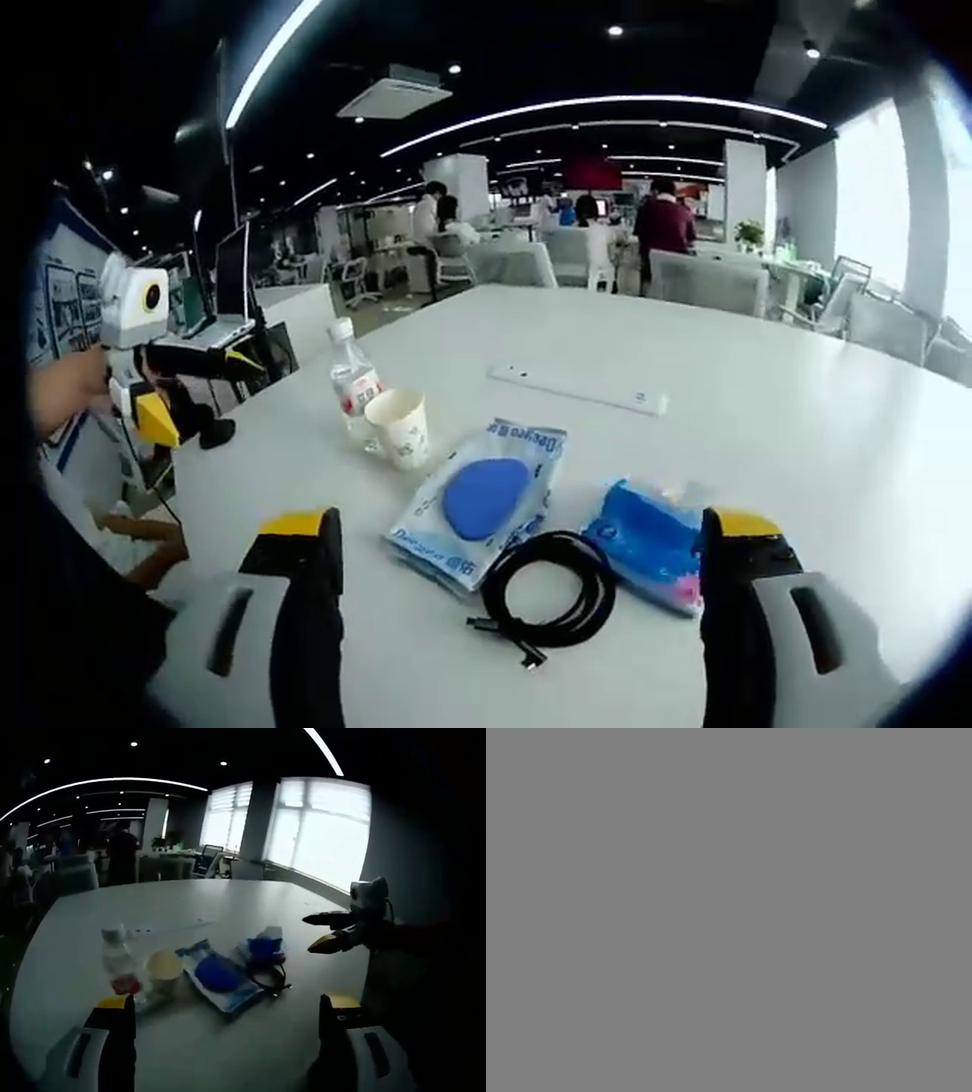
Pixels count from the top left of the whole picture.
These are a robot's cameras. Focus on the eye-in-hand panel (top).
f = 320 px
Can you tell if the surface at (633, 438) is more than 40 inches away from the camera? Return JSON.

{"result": false}

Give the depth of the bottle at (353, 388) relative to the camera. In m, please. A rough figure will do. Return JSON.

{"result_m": 0.37}

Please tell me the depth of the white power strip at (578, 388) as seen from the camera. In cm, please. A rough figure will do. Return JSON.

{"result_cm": 54}

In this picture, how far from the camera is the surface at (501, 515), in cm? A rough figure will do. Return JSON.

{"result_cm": 31}

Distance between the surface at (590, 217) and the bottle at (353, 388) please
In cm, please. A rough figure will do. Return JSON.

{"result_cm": 297}

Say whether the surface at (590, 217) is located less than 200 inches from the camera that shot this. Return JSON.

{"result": true}

